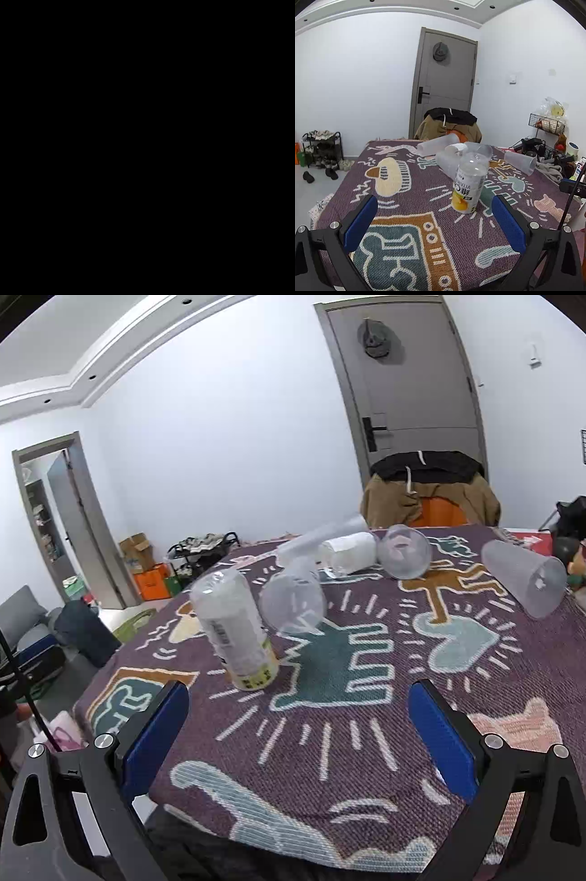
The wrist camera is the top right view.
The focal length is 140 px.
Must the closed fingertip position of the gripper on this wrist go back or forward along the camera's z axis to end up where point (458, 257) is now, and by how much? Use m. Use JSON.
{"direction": "forward", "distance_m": 0.044}

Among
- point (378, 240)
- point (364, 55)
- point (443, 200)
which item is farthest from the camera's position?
point (364, 55)

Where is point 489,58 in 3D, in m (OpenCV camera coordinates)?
(0.648, -1.146, 1.474)

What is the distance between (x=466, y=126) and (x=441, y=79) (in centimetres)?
90.2

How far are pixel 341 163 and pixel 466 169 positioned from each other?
1.91m

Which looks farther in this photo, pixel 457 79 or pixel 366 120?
pixel 457 79

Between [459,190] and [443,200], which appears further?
[443,200]

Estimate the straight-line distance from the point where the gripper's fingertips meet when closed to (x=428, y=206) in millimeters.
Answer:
186

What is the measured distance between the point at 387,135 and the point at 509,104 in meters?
1.56

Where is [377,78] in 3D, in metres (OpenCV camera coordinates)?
(-0.809, -0.892, 1.509)

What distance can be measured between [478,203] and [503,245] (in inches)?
5.40

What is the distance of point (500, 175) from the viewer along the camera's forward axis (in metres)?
0.48

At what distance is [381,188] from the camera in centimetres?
31.8

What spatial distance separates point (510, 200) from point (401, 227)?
296 millimetres

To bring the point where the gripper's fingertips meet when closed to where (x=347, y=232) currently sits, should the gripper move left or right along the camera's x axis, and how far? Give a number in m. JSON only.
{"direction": "left", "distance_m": 0.046}

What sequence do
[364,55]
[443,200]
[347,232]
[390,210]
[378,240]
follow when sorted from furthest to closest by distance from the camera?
[364,55], [443,200], [390,210], [378,240], [347,232]

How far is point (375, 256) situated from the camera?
0.15 metres

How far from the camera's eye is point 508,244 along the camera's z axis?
0.20m

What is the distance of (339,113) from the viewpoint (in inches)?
58.20

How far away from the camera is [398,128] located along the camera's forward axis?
1.82 metres

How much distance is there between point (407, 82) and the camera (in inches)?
64.89

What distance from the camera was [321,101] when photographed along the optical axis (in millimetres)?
1325

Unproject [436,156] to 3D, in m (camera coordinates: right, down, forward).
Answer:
(-0.015, 0.038, 0.485)

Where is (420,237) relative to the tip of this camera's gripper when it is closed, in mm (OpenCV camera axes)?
(-27, 118, 77)

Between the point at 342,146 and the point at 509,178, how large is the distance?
6.685 feet

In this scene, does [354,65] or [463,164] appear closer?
[463,164]

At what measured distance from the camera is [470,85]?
1.89 meters
